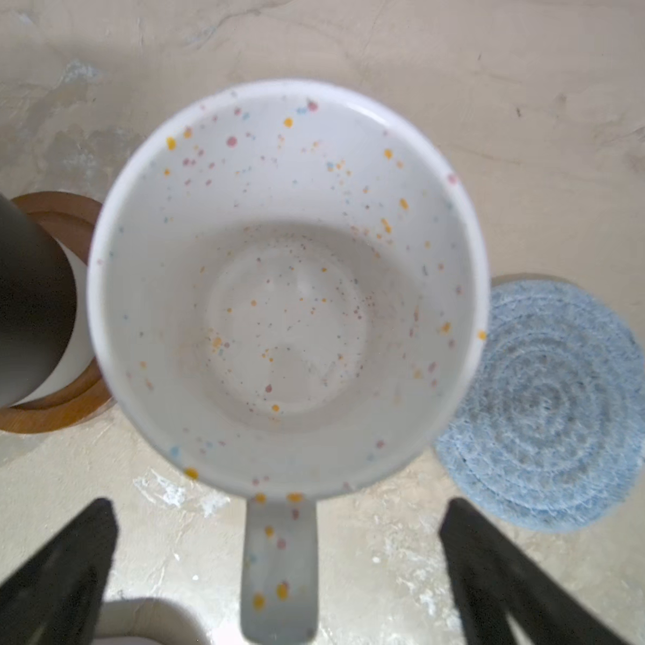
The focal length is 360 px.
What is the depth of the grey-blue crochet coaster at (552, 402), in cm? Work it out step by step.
Physical span ≈ 10.6 cm
Opposite edges: (514, 524), (598, 300)
Span in the image = √((598 − 514)² + (524 − 300)²) = 239 px
Depth = focal length × physical span ÷ span in the image = 360 × 10.6 ÷ 239 = 16.0 cm
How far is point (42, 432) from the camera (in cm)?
16.7
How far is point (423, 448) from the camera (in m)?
0.077
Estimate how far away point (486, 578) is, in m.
0.077
